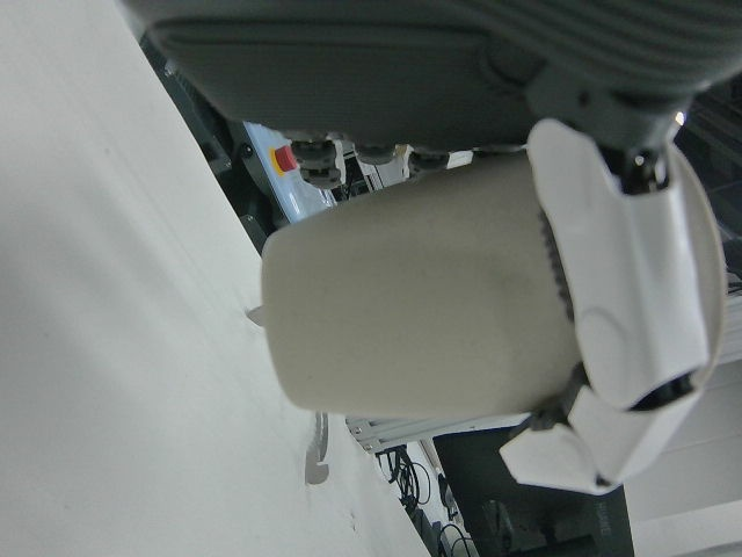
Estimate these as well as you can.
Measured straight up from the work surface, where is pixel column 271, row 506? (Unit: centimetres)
Its height is 0 cm.
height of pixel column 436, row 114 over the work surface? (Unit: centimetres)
It's 20 cm up.
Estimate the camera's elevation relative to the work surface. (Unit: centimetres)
The camera is at 20 cm.
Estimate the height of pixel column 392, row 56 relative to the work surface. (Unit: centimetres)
It's 20 cm up.
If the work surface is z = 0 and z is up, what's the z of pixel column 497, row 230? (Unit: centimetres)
It's 20 cm up.
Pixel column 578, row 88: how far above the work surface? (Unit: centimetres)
It's 22 cm up.
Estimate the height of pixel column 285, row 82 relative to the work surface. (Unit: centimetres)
It's 18 cm up.
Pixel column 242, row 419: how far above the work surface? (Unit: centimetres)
It's 0 cm up.
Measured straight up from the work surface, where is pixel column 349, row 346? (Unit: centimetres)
It's 17 cm up.
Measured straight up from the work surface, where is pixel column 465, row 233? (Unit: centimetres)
It's 20 cm up.
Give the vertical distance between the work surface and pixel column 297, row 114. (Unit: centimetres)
It's 18 cm up.
